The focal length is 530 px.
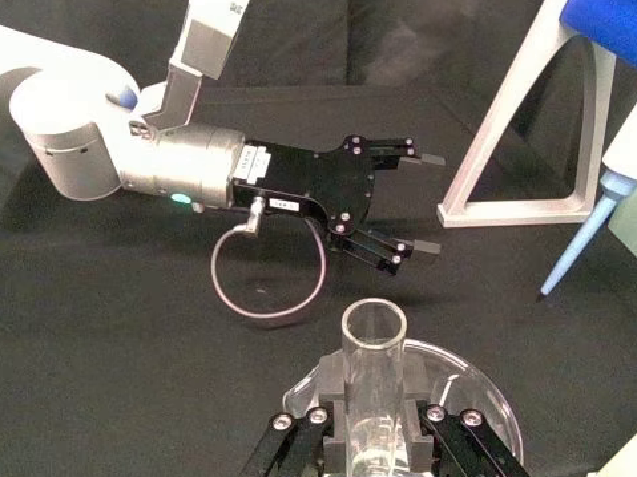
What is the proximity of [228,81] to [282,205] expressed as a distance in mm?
472

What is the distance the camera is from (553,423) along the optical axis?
0.364 metres

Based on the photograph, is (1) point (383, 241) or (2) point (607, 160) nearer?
(2) point (607, 160)

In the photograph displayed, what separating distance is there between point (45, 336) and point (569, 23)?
0.465m

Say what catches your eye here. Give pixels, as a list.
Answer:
- beaker [482,391]
- test tube [373,352]

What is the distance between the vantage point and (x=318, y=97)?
2.479 feet

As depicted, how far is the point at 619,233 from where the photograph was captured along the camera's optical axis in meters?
0.915

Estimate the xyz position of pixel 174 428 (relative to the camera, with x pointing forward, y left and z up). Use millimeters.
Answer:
(348, 93, -123)

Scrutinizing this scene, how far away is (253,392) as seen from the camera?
14.60 inches

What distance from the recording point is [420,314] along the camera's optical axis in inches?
17.14

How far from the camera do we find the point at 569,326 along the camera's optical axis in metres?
0.434

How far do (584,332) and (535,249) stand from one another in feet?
0.342

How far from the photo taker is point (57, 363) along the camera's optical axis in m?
0.383

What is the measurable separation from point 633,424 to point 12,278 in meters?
0.493

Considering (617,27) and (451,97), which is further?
(451,97)

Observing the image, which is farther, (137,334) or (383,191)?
(383,191)

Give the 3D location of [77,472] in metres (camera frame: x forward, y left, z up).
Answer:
(0.324, 0.144, -0.140)

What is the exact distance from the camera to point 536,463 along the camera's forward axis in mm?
343
